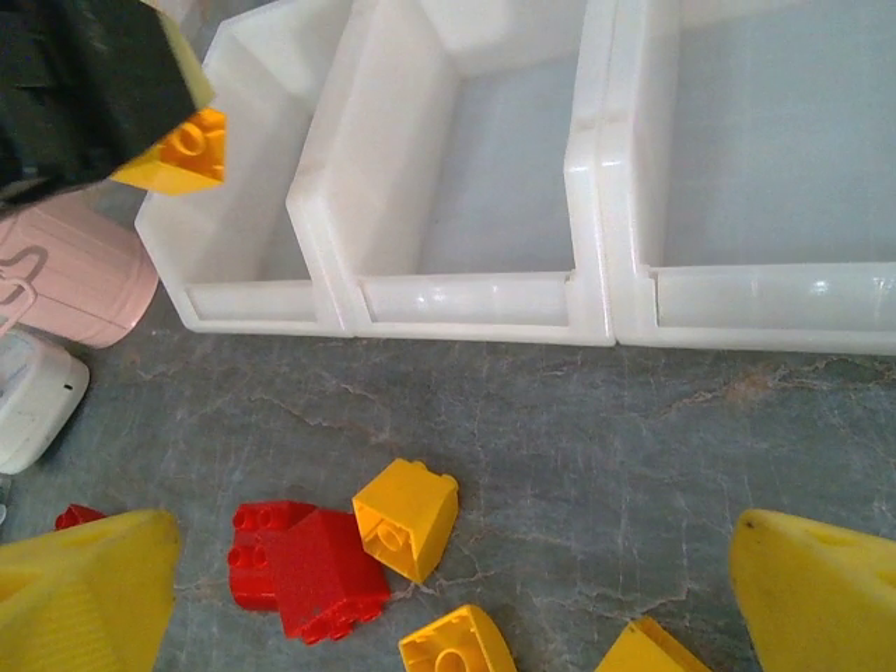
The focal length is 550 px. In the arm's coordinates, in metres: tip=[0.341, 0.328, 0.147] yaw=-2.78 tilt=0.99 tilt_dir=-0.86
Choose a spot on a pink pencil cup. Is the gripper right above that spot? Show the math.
Pink pencil cup: pixel (79, 279)
Spot straight below the gripper: (621, 567)
Gap right in the picture ≈ -0.311 m
Gap up in the picture ≈ 0.176 m
Picture right, in the arm's axes = (cos(yaw), sin(yaw)) = (cos(-2.78), sin(-2.78)) = (-0.935, -0.354)
Picture up, in the arm's axes = (-sin(yaw), cos(yaw)) = (0.354, -0.935)
Move = gap right × picture right + gap up × picture up = -0.311 × (-0.935, -0.354) + 0.176 × (0.354, -0.935) = (0.353, -0.054) m
Goal = tip + move = (0.341, 0.328) + (0.353, -0.054) = (0.694, 0.274) m
Distance to move = √(0.353² + (-0.054)²) = 0.357 m
Lined up (within 0.02 m)? 0.357 ≥ 0.02, so no
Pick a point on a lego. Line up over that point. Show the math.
Lego: pixel (406, 511)
Spot straight below the gripper: (621, 567)
Gap right in the picture ≈ -0.073 m
Gap up in the picture ≈ 0.021 m
Picture right, in the arm's axes = (cos(yaw), sin(yaw)) = (cos(-2.78), sin(-2.78)) = (-0.935, -0.354)
Picture up, in the arm's axes = (-sin(yaw), cos(yaw)) = (0.354, -0.935)
Move = gap right × picture right + gap up × picture up = -0.073 × (-0.935, -0.354) + 0.021 × (0.354, -0.935) = (0.076, 0.006) m
Goal = tip + move = (0.341, 0.328) + (0.076, 0.006) = (0.417, 0.334) m
Distance to move = √(0.076² + 0.006²) = 0.076 m
Already lined up (within 0.02 m)? 0.076 ≥ 0.02, so no
